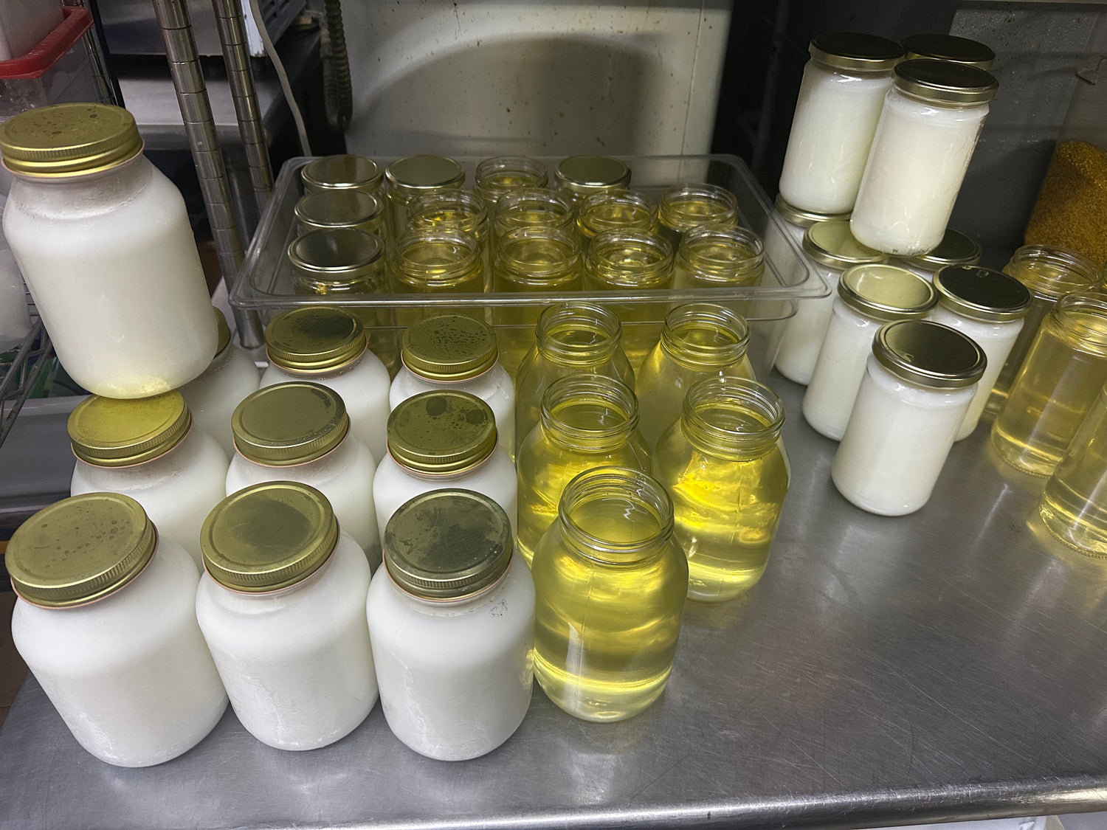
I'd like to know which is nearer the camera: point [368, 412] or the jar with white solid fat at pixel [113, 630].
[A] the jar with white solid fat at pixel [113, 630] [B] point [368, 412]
[A] the jar with white solid fat at pixel [113, 630]
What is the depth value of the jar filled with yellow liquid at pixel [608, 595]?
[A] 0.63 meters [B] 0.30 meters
[A] 0.63 meters
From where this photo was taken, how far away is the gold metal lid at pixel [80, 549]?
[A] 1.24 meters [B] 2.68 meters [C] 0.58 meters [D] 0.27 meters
[C] 0.58 meters
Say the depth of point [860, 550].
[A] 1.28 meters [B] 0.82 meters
[B] 0.82 meters
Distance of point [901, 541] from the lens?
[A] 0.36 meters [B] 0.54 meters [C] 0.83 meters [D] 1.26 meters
[C] 0.83 meters
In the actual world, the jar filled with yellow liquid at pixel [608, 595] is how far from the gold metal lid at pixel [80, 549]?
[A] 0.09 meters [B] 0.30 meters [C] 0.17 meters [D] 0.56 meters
[B] 0.30 meters
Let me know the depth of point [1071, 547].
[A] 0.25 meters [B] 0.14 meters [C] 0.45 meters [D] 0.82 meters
[D] 0.82 meters
